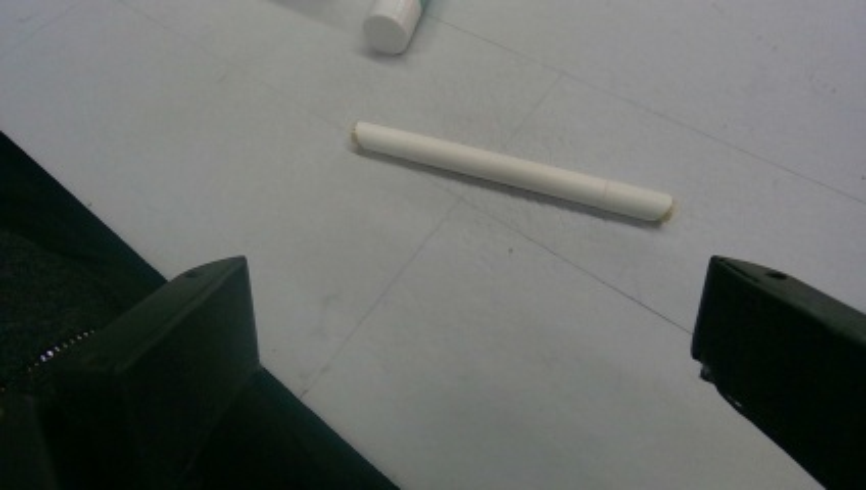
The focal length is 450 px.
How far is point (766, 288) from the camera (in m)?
0.072
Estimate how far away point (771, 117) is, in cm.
21.0
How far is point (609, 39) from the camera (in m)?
0.240
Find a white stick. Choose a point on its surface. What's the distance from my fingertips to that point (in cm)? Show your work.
Where the fingertips would meet: at (467, 270), depth ≈ 11.2 cm
White stick: at (632, 201), depth ≈ 18.7 cm
Ahead = object depth - fingertip depth = 18.7 - 11.2 = 7.5 cm
Right of the fingertips ≈ 7.6 cm
Down from the fingertips ≈ -2.5 cm
Straight-line distance = sqrt(ahead^2 + right^2 + down^2) = sqrt(7.5^2 + 7.6^2 + (-2.5)^2) = 11.0 cm
